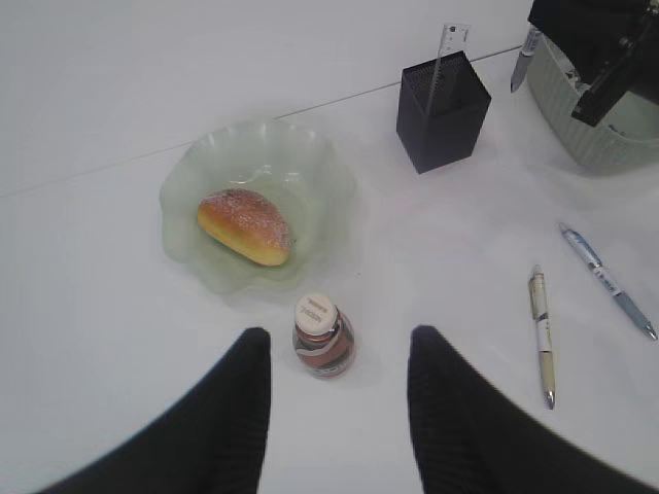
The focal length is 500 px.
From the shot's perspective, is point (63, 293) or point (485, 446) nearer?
point (485, 446)

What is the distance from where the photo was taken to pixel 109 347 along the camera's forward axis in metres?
0.554

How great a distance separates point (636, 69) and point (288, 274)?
0.372m

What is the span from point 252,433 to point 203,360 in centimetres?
46.8

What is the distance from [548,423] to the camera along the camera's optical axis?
494mm

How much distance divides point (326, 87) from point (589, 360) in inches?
17.76

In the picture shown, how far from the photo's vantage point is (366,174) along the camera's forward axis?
624 millimetres

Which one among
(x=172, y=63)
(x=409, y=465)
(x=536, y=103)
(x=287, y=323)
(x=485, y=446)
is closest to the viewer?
(x=485, y=446)

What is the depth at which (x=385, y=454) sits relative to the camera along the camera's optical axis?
1.613 ft

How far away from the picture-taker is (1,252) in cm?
61.2

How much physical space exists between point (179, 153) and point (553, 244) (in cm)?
46.5

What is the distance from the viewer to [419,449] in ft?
0.356

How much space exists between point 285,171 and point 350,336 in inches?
9.62

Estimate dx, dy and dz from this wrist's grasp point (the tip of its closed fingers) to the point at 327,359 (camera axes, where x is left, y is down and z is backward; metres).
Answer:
(0.004, 0.081, -0.322)

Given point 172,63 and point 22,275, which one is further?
point 172,63

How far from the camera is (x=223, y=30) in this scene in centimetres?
73.8

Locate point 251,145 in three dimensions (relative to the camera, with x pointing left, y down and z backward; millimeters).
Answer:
(94, -102, -607)

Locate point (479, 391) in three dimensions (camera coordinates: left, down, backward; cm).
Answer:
(-2.6, 2.8, -8.9)

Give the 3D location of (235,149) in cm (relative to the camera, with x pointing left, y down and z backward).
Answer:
(11.3, -9.6, -60.5)

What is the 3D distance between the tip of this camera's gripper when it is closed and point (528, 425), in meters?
0.051

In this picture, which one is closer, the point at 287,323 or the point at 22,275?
the point at 287,323

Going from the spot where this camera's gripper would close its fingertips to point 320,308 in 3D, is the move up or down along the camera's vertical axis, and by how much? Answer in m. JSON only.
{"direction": "down", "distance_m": 0.027}

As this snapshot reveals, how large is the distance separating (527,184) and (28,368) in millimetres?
597

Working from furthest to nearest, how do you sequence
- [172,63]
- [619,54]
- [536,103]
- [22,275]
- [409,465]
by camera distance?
[172,63]
[536,103]
[22,275]
[409,465]
[619,54]

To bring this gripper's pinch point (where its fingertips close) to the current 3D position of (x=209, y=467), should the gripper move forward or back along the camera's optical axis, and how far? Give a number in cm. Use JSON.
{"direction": "back", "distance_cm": 5.3}

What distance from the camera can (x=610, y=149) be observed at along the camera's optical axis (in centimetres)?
54.2

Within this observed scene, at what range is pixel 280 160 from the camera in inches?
24.26
